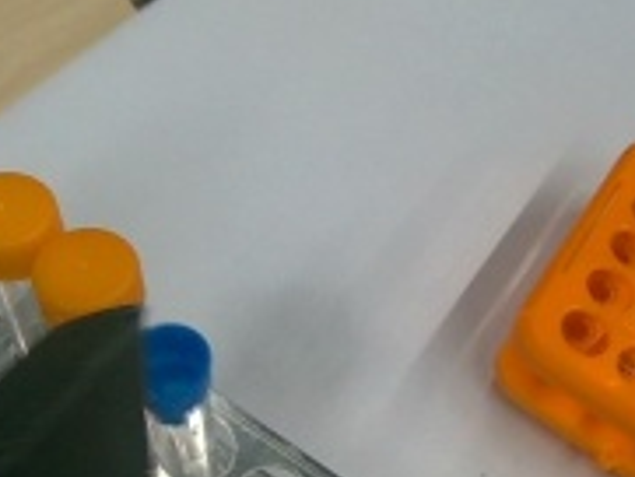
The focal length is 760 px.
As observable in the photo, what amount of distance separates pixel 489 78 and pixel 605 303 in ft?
0.514

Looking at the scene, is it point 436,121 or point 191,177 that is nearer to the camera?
point 191,177

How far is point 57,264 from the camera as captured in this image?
15.0cm

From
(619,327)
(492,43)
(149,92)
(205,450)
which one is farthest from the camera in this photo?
(492,43)

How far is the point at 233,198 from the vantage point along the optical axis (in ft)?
1.061

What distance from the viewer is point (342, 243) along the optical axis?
0.319 m

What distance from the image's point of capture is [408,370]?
0.952ft

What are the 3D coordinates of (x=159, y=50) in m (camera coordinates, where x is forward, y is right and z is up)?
(0.365, -0.072, 0.086)

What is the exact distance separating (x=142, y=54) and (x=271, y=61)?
60mm

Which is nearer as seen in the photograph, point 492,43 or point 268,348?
point 268,348

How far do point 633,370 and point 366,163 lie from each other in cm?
14.9

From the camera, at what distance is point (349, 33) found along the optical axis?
391mm

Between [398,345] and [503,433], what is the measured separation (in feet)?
0.171

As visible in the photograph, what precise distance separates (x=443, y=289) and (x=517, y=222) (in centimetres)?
5.3

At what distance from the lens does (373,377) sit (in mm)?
287

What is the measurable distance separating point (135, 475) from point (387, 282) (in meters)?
0.230

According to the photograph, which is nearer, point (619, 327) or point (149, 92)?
point (619, 327)

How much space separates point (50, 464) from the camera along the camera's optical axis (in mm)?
68

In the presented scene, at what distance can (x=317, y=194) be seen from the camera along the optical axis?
33.2 centimetres

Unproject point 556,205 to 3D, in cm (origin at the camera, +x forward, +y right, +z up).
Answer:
(34.9, 11.0, 1.5)

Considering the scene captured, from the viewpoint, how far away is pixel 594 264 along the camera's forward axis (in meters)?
0.270

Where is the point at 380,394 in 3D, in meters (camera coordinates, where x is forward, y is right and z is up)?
(0.283, 0.024, -0.059)

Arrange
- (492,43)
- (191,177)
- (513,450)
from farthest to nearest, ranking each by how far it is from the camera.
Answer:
(492,43)
(191,177)
(513,450)
